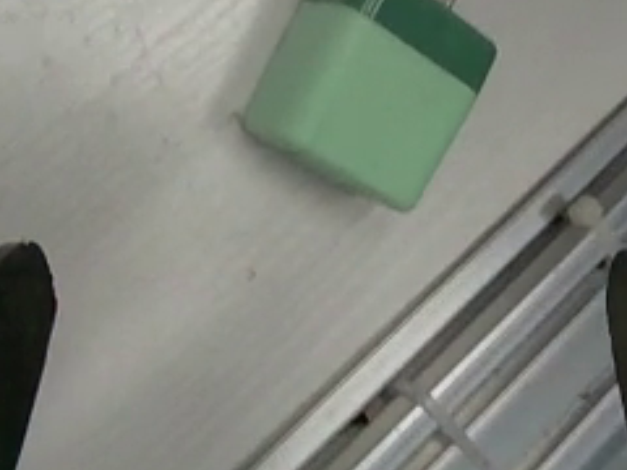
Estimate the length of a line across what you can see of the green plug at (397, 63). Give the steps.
Physical size ≈ 4.4 cm
Opposite edges: (299, 10), (471, 104)
Size in pixels = √((471 − 299)² + (104 − 10)²) = 196 px
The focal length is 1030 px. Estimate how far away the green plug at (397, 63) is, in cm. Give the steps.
Depth = focal length × physical size ÷ size in pixels = 1030 × 4.4 ÷ 196 = 23.1 cm
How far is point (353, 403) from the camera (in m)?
0.265
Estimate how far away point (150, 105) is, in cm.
22.4
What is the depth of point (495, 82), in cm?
27.0
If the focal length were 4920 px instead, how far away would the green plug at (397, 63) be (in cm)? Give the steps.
Depth = focal length × physical size ÷ size in pixels = 4920 × 4.4 ÷ 196 = 110.4 cm
